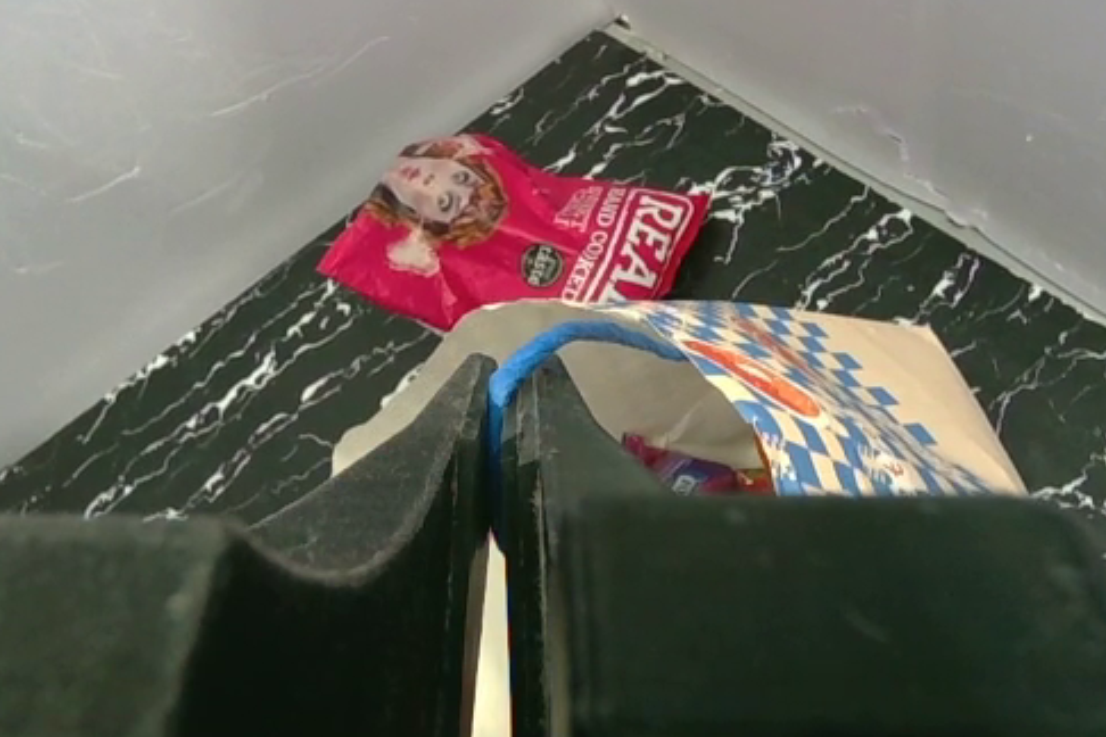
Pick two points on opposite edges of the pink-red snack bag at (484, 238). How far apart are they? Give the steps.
Physical size ≈ 22.5 cm
Endpoints: (363, 206), (667, 288)
Size in pixels = √((667 − 363)² + (288 − 206)²) = 315 px
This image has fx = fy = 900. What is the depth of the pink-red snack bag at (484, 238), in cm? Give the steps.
Distance from the camera = focal length × physical size / size in pixels = 900 × 22.5 / 315 = 64.3 cm
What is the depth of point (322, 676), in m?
0.05
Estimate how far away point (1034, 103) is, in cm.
53.0
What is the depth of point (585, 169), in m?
0.77
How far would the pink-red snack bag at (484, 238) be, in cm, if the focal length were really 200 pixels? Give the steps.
Distance from the camera = focal length × physical size / size in pixels = 200 × 22.5 / 315 = 14.3 cm
